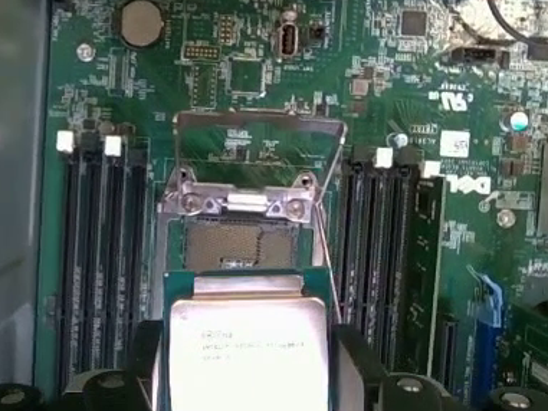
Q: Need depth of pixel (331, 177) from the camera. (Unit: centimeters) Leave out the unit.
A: 26.2
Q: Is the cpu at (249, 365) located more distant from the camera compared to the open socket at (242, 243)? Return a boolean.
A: False
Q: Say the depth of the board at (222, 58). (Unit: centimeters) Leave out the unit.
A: 25.1
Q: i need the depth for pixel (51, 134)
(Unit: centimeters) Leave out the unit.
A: 24.5
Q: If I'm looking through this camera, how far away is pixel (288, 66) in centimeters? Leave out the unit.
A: 25.5
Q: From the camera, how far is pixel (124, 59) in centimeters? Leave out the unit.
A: 24.6
